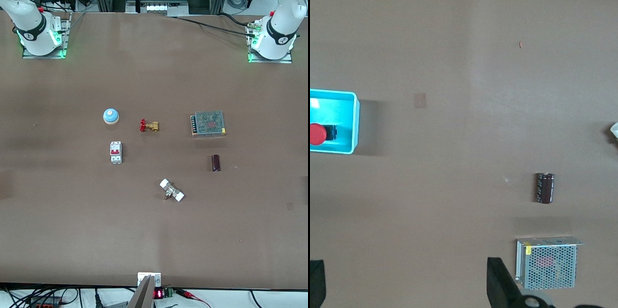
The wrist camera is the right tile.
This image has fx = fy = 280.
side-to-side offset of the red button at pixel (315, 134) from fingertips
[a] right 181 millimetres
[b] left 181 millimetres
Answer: [b] left 181 millimetres
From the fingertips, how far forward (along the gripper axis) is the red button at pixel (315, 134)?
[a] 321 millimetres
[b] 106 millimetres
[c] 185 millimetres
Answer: [a] 321 millimetres
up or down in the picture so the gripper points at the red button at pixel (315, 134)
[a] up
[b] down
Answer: [a] up
